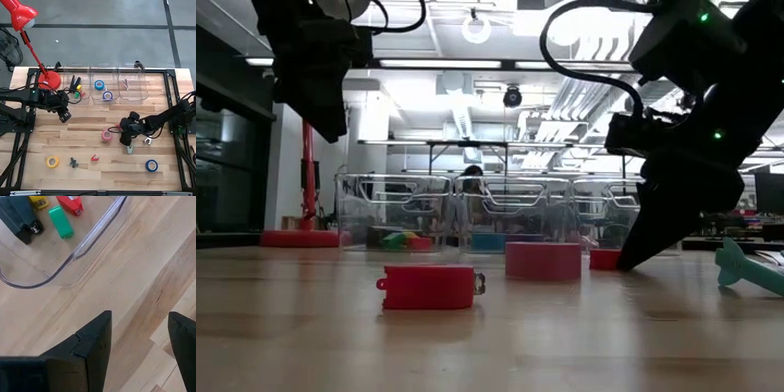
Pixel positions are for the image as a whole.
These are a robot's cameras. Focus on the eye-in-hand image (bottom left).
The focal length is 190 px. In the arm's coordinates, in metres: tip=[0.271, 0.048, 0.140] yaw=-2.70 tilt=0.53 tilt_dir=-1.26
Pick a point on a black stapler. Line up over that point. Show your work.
Black stapler: at (12, 210)
Going straight down, the gripper lands at: (124, 323)
Gap right in the image ≈ -0.137 m
Gap up in the image ≈ 0.133 m
Image right, in the arm's axes = (cos(yaw), sin(yaw)) = (cos(-2.70), sin(-2.70)) = (-0.904, -0.427)
Image up, in the arm's axes = (-sin(yaw), cos(yaw)) = (0.427, -0.904)
Move = gap right × image right + gap up × image up = -0.137 × (-0.904, -0.427) + 0.133 × (0.427, -0.904) = (0.181, -0.062) m
New position = tip + move = (0.271, 0.048) + (0.181, -0.062) = (0.452, -0.014) m
Distance to move = √(0.181² + (-0.062)²) = 0.191 m
Lined up before the move (within 0.02 m)? 0.191 ≥ 0.02, so no
